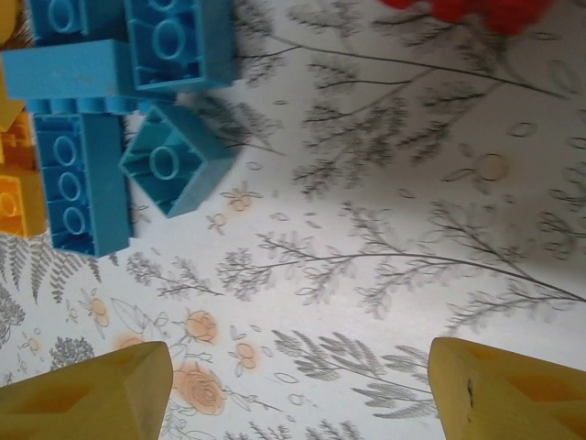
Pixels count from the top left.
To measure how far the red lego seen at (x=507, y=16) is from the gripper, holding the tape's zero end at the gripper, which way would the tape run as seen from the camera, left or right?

Right.

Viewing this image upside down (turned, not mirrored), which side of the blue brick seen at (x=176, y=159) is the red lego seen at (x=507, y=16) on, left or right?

Left.

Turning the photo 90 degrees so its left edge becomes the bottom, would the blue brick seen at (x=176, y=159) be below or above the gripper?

Below.

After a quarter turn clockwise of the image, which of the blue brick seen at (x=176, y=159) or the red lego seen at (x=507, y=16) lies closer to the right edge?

The red lego.

